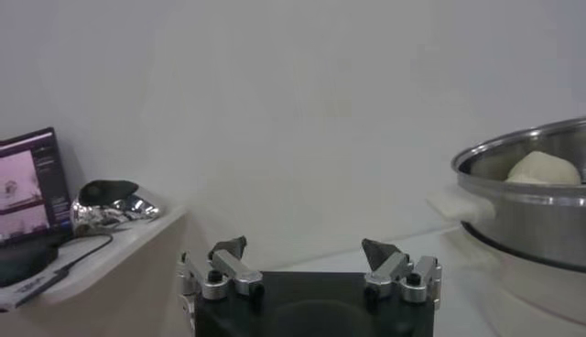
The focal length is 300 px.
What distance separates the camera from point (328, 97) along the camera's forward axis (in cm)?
64.1

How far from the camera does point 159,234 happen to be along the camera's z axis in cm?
72.5

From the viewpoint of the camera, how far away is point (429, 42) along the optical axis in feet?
1.995

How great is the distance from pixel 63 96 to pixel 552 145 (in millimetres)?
936

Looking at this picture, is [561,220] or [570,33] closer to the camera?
[561,220]

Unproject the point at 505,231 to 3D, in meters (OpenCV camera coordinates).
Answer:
(0.203, 0.059, 0.287)

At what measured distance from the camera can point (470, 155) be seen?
1.358 ft

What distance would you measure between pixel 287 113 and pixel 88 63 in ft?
1.504

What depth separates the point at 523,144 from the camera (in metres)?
0.420

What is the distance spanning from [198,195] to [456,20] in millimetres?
663

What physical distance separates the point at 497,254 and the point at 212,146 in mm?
557

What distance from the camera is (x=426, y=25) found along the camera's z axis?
0.603m

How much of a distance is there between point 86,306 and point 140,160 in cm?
43.1

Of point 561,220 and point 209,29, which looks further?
point 209,29

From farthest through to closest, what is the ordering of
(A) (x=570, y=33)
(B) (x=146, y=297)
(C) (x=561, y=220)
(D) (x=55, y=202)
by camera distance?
(B) (x=146, y=297) → (D) (x=55, y=202) → (A) (x=570, y=33) → (C) (x=561, y=220)

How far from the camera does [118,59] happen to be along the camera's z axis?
659 millimetres

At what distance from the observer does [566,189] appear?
231mm

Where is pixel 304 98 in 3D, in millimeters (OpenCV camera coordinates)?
(21, -152, 644)

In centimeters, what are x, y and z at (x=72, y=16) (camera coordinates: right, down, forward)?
(-48.4, -33.5, 65.0)

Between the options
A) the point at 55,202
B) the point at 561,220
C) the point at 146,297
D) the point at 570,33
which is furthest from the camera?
the point at 146,297

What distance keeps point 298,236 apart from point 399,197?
24.6 centimetres

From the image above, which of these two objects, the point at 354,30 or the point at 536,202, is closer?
the point at 536,202

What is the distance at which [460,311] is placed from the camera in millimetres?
432
